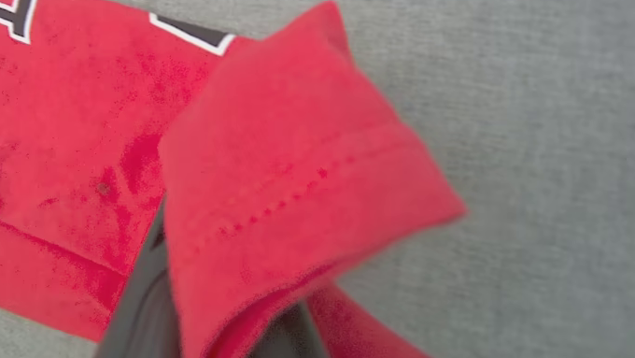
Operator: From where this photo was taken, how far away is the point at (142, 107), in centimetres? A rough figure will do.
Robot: 16 centimeters.
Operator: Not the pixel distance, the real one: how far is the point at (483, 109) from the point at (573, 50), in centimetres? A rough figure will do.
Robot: 3 centimeters.
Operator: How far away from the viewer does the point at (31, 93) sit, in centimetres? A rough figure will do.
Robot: 17 centimeters.
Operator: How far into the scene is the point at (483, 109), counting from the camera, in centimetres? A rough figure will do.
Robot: 16 centimeters.
